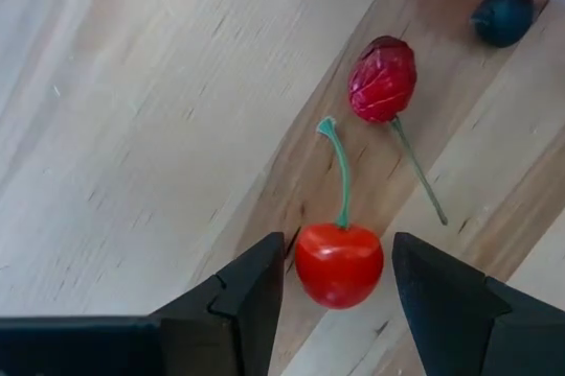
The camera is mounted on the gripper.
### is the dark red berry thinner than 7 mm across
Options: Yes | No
No

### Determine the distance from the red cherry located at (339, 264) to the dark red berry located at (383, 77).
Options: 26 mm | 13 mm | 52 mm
52 mm

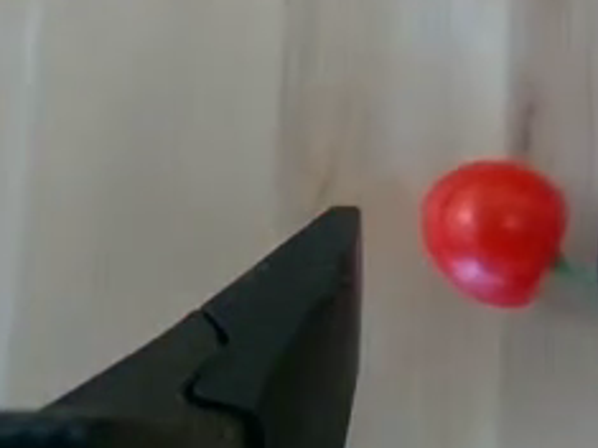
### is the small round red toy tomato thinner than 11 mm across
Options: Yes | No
No

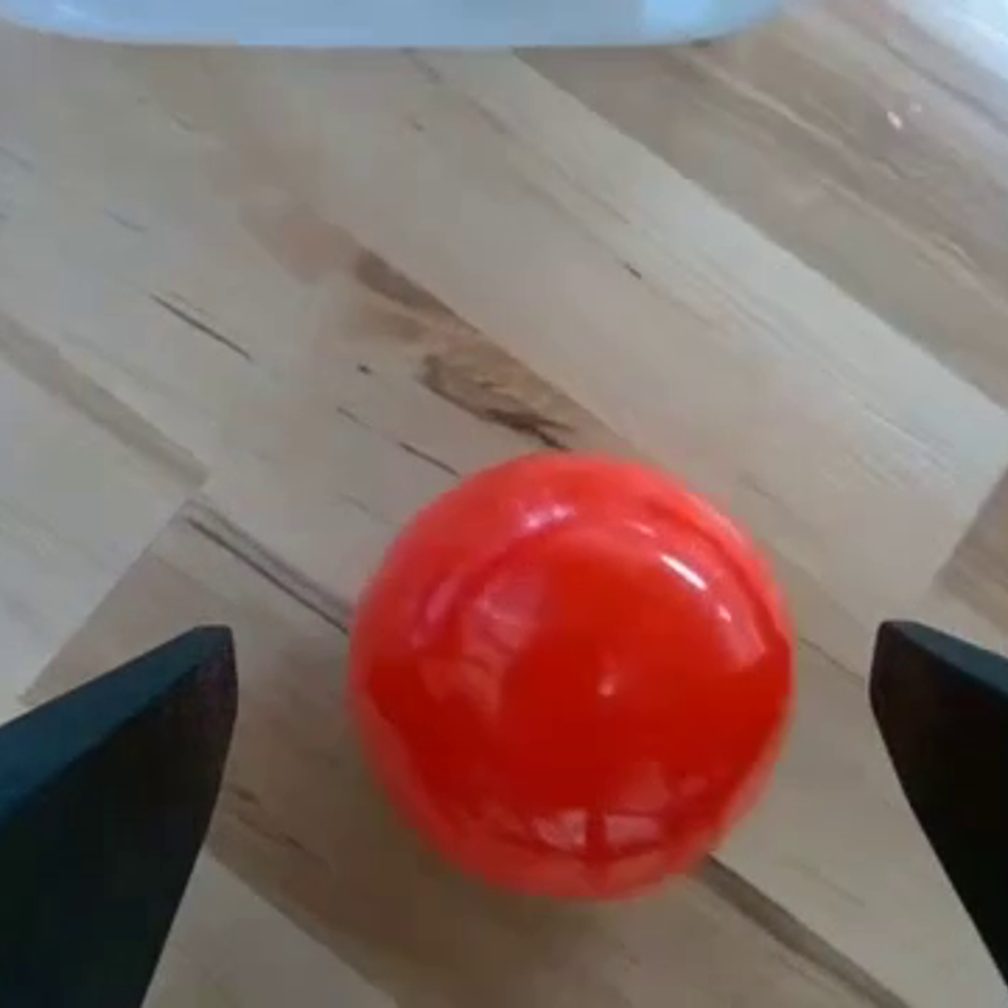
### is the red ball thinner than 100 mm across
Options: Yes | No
Yes

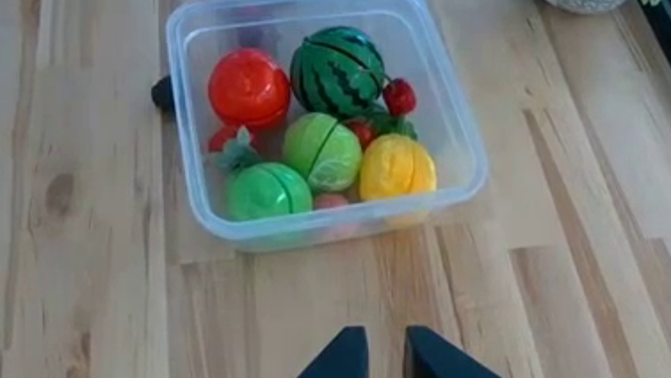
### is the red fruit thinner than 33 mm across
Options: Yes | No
No

